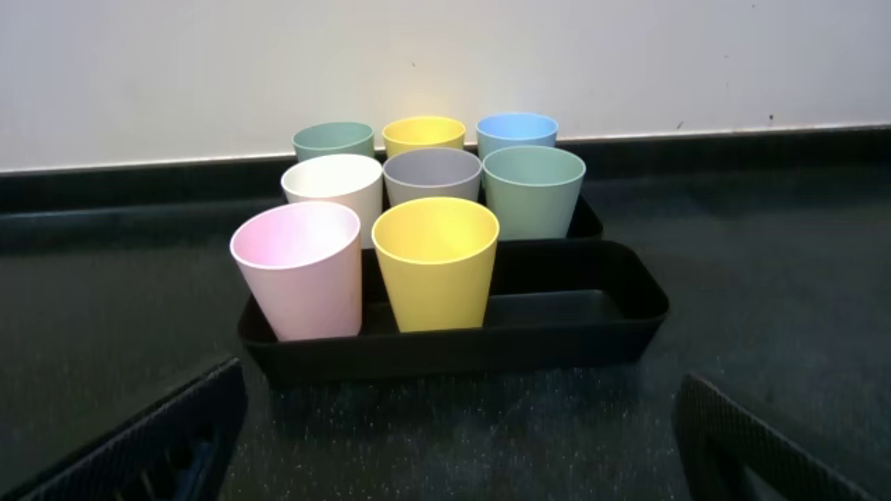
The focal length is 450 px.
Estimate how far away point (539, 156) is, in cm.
36.5
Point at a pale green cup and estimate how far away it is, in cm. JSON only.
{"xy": [533, 188], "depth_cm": 31.3}
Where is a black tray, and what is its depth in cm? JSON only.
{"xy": [558, 313], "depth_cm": 33.0}
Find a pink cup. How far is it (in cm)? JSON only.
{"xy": [297, 272], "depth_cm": 24.3}
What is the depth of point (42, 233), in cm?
46.9
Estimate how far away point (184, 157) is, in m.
0.497
